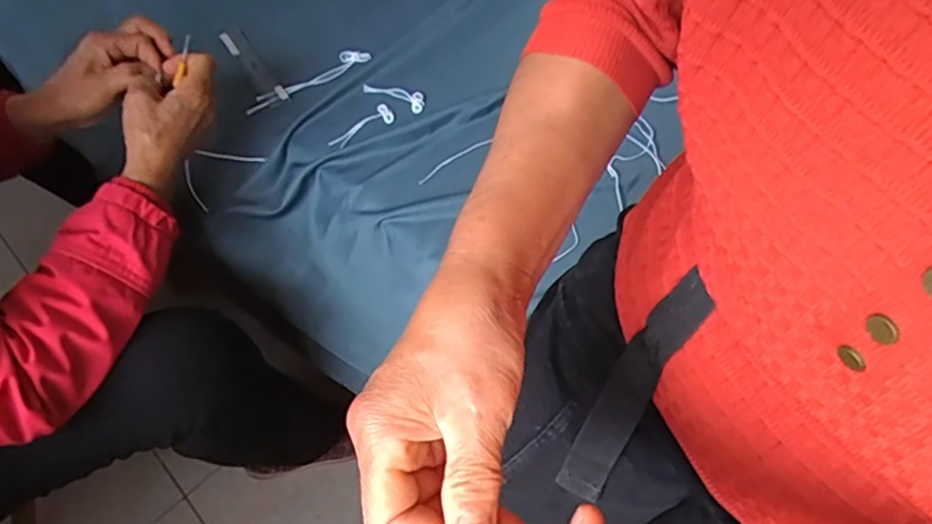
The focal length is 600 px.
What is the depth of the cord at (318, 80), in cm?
71.0
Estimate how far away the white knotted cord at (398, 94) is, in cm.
72.4
